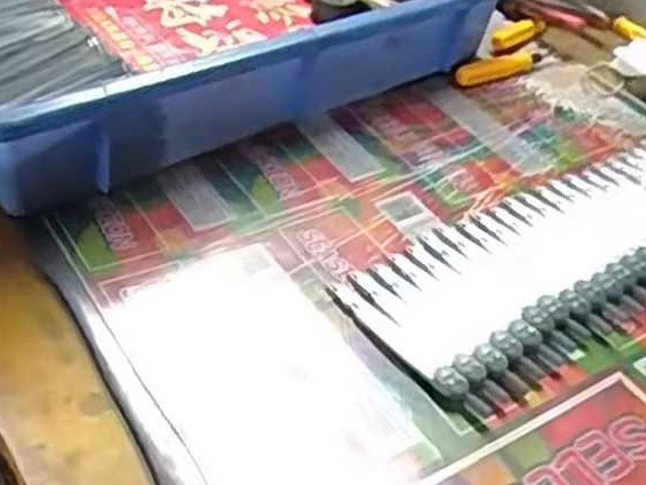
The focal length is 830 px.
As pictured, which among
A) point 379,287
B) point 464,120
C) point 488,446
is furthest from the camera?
point 464,120

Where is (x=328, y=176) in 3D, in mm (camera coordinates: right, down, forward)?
(3, -43, 543)

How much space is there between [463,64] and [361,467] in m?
0.371

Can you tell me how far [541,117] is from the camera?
0.626 meters

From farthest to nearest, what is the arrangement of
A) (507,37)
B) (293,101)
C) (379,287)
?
(507,37), (293,101), (379,287)

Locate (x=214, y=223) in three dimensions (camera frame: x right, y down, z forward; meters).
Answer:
(-0.065, -0.011, 0.490)

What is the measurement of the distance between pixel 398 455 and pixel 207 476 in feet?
0.294

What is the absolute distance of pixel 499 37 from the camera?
68.8 cm

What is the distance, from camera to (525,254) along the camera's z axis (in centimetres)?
49.7

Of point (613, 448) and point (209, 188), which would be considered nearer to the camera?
point (613, 448)

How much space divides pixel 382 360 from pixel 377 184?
148mm

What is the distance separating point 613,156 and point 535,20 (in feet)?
0.594

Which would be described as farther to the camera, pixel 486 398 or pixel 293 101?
pixel 293 101

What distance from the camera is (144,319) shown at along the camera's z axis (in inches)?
16.59

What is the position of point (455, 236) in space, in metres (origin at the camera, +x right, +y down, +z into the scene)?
(0.079, -0.004, 0.502)

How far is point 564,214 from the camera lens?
0.534m

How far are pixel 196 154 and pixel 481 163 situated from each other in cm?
19.5

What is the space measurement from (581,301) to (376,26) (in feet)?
0.716

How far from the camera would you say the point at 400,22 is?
561 millimetres

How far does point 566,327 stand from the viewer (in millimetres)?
455

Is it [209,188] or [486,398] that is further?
[209,188]

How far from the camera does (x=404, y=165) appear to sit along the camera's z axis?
1.834 ft

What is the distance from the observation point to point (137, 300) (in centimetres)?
43.4
